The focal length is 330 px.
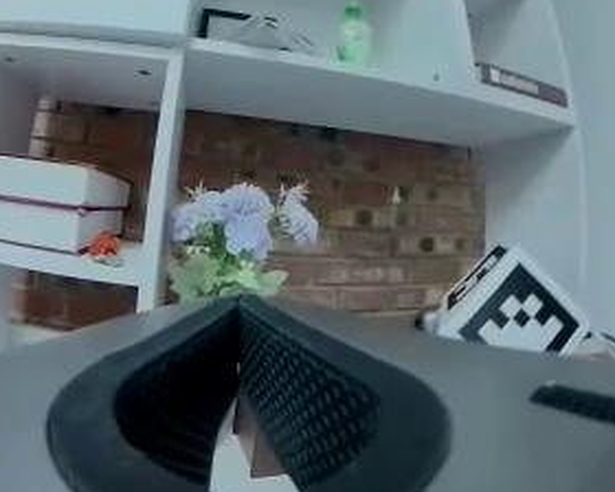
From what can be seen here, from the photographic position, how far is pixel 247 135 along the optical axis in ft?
2.064

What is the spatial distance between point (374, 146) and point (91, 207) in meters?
0.594

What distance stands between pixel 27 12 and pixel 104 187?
24.0cm

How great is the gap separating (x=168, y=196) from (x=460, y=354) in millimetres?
325

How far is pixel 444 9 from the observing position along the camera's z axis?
436 mm

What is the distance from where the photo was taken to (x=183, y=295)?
0.389m

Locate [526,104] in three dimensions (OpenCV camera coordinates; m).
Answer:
(0.368, -0.202, 0.480)

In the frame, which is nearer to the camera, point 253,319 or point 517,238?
point 253,319

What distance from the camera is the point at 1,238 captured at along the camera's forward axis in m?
0.286

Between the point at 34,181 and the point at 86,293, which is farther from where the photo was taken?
the point at 86,293

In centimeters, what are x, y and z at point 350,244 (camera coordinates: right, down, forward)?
(9.1, -0.1, 73.2)

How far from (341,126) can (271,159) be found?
0.156 metres

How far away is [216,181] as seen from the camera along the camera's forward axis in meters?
0.621

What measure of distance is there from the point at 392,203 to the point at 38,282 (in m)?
0.758

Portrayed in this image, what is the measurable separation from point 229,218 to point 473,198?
0.703 meters

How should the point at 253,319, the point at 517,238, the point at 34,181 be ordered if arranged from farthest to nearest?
the point at 517,238, the point at 34,181, the point at 253,319

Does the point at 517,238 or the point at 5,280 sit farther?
the point at 517,238

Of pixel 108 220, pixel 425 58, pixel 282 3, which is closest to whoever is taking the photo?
pixel 108 220

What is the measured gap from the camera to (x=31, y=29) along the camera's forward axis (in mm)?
226

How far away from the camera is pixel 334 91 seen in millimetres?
429

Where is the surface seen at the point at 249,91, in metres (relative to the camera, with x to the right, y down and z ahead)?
(-0.079, -0.220, 0.433)

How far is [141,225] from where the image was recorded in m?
0.583

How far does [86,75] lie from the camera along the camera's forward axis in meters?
0.326
